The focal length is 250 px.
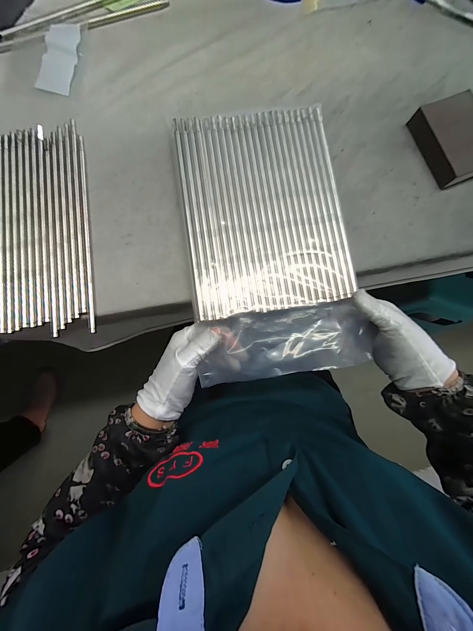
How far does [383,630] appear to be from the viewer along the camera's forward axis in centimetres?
12.8

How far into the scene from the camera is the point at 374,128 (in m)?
0.318

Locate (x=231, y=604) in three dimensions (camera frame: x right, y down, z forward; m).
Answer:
(-0.002, 0.154, 0.134)

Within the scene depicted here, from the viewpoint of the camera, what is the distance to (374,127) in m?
0.319

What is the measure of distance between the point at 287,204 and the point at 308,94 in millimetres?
163

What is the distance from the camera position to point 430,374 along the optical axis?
24.4cm

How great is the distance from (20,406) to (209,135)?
1072 millimetres

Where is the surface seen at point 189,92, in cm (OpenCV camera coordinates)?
(-6.0, -28.3, 31.9)

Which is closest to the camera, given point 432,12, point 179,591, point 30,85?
point 179,591

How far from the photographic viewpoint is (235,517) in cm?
15.6

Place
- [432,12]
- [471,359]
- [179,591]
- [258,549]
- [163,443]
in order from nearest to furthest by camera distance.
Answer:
[179,591], [258,549], [163,443], [432,12], [471,359]

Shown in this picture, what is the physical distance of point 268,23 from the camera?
0.334 m

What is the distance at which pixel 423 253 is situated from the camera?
0.296 meters

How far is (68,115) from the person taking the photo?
0.311m

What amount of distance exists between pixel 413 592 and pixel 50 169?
1.555 ft

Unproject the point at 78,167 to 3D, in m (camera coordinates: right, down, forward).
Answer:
(-0.191, -0.179, 0.303)

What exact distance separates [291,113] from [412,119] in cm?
15.2

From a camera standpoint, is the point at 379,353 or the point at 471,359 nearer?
the point at 379,353

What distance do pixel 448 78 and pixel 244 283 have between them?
0.386 meters

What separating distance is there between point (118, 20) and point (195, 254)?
0.336 meters

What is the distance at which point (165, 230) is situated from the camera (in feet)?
0.977

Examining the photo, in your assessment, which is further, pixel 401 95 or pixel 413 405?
pixel 401 95
